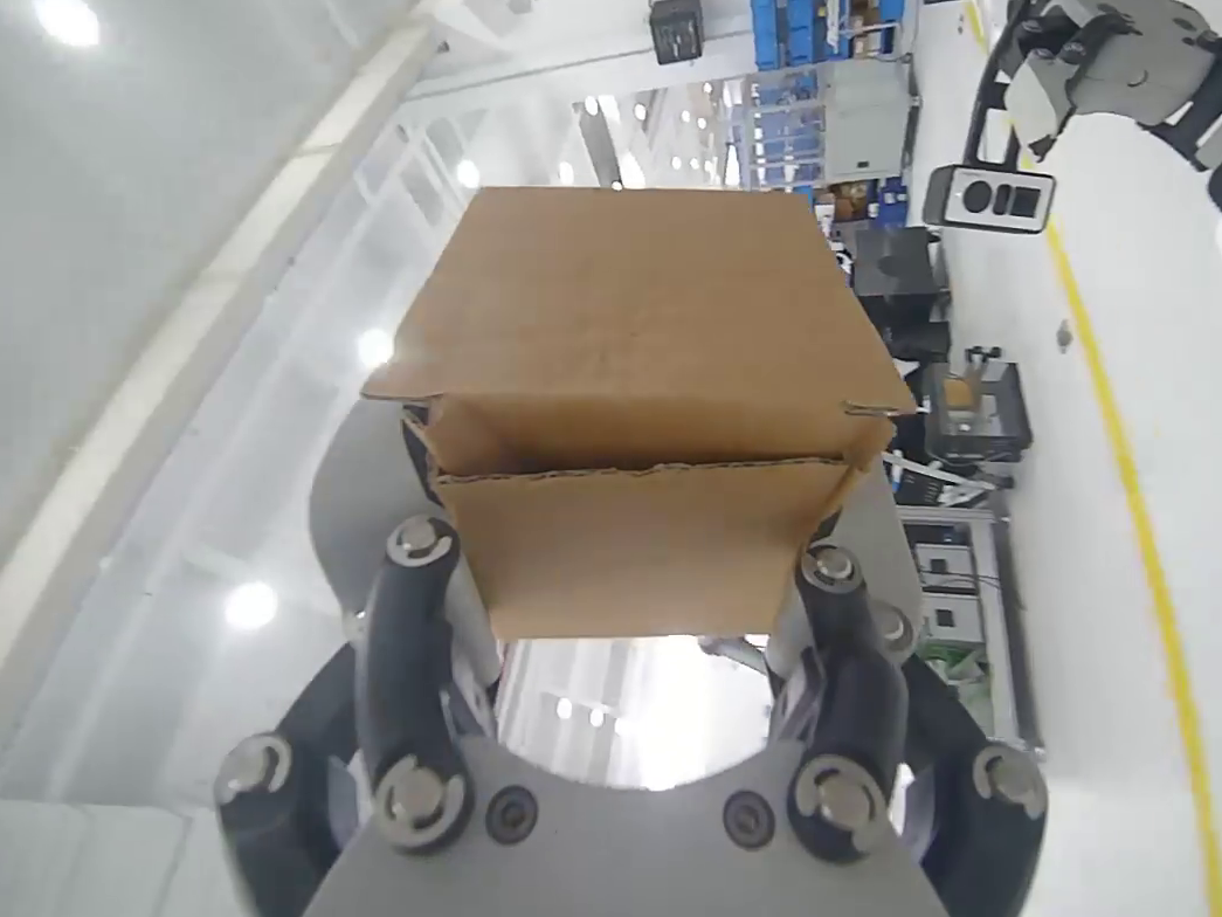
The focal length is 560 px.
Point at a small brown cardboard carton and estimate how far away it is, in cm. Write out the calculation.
Position in the image: (646, 391)
Opposite edges: (405, 414), (891, 414)
Span in the image = 891 - 405 = 486 px
Physical span ≈ 7.6 cm
Distance from the camera = focal length × physical span / span in the image = 560 × 7.6 / 486 = 8.8 cm
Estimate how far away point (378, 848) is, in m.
0.06
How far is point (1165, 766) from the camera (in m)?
1.52
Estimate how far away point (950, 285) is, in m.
4.13
